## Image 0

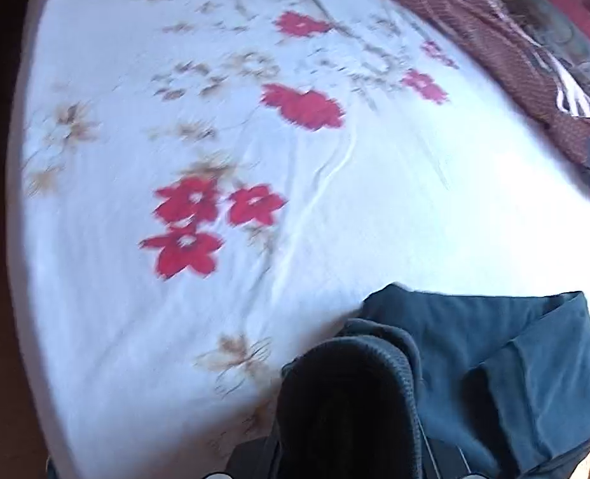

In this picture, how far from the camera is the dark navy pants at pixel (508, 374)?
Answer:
12.1 inches.
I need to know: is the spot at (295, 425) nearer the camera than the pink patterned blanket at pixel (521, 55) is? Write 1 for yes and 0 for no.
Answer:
1
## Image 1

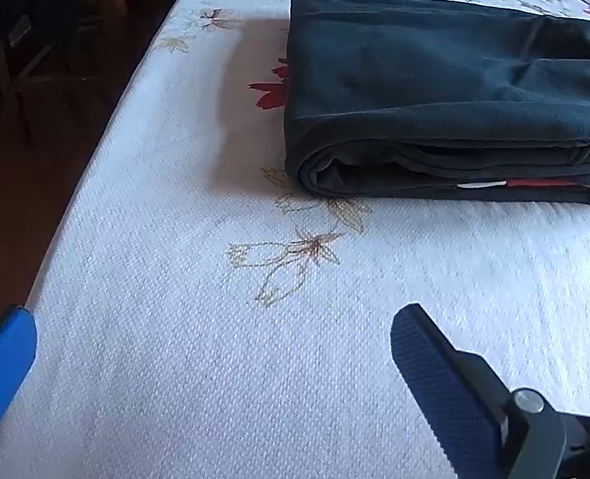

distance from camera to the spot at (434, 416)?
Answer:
3.7 inches.
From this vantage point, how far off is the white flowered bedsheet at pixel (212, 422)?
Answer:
5.7 inches.
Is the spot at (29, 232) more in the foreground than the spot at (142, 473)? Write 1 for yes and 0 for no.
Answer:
0
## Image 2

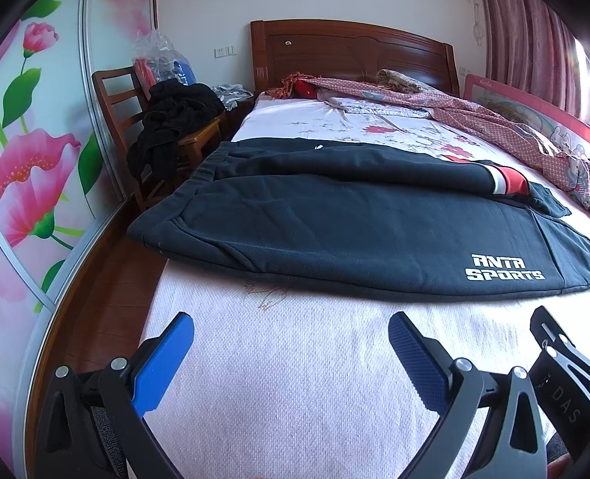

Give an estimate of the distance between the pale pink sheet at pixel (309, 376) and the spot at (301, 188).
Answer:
8.2 inches.
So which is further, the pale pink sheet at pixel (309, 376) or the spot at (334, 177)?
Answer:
The spot at (334, 177).
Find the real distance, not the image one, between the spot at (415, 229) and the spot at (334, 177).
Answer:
4.9 inches.
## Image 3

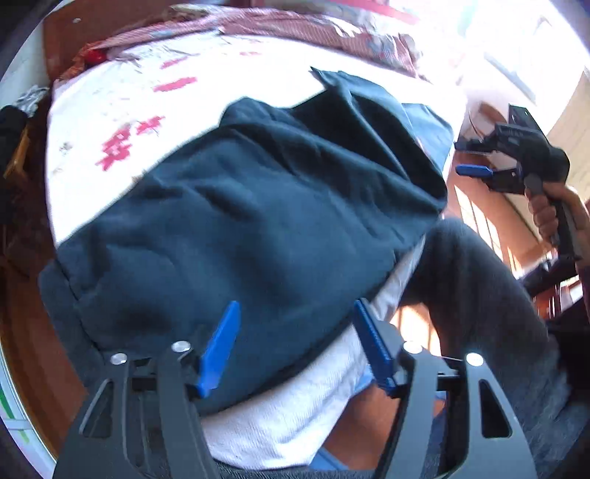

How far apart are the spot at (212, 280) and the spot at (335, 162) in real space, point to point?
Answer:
6.1 inches.
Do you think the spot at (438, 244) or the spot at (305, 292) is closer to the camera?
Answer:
The spot at (305, 292).
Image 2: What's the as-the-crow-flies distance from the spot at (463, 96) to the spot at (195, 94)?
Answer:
83.6 inches.
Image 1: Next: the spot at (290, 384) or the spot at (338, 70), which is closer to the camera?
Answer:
The spot at (290, 384).
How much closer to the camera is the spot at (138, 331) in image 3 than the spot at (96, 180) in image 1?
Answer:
4.0 inches.
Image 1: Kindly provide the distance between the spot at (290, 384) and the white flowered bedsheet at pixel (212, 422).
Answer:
1.3 inches.
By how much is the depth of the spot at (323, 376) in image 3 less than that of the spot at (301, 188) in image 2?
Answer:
4.8 inches.
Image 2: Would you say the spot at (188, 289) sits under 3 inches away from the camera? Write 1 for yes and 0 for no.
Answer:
0
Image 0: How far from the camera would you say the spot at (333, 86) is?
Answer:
19.4 inches.
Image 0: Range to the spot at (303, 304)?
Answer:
11.7 inches.
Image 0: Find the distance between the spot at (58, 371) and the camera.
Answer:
8.0 inches.
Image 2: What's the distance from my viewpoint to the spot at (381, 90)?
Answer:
41.1 inches.
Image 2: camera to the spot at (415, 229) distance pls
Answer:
9.0 inches.
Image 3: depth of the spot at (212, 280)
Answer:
5.8 inches.
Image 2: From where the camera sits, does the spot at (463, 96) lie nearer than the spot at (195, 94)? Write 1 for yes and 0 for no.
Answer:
0
